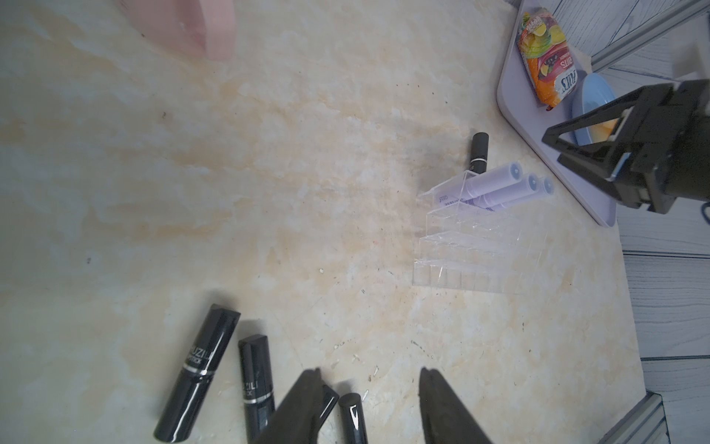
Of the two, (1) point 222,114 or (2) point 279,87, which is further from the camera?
(2) point 279,87

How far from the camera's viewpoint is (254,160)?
0.201 m

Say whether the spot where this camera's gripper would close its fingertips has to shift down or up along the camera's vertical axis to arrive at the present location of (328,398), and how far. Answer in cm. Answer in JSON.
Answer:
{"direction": "down", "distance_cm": 6.9}

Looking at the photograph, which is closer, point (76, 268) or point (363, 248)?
point (76, 268)

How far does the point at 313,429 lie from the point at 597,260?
0.600m

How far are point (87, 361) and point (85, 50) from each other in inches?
7.11

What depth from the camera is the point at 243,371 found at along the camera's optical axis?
0.172m

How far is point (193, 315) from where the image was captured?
17.1cm

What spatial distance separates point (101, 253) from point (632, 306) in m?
0.865

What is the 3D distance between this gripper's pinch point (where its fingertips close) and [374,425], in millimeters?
169

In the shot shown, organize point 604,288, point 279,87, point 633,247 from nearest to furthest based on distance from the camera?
1. point 279,87
2. point 604,288
3. point 633,247

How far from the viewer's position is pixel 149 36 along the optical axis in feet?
0.574

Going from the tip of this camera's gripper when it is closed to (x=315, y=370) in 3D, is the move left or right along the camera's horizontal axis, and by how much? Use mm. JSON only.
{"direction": "left", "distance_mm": 17}

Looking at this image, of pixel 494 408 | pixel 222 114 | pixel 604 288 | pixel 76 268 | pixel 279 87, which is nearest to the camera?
pixel 76 268

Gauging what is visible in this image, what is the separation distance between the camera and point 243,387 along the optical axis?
17.2cm

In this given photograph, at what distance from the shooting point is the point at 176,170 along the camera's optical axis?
17.6 centimetres

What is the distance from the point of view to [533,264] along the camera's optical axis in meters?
0.369

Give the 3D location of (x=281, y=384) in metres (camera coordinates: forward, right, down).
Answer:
(0.192, -0.064, 0.108)

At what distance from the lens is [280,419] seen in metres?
0.066

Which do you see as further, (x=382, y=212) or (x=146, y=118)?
(x=382, y=212)

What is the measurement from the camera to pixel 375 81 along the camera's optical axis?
10.60 inches

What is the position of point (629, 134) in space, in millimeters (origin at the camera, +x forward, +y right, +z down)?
(193, 207, -74)

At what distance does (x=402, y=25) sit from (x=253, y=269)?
312 millimetres

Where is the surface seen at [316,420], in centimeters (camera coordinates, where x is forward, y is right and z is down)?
(8.5, -1.6, 5.9)

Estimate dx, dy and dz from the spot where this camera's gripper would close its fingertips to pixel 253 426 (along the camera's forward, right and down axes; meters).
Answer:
(0.072, -0.075, 0.070)

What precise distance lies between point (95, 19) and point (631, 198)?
431mm

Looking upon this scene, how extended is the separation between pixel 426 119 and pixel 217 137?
227 millimetres
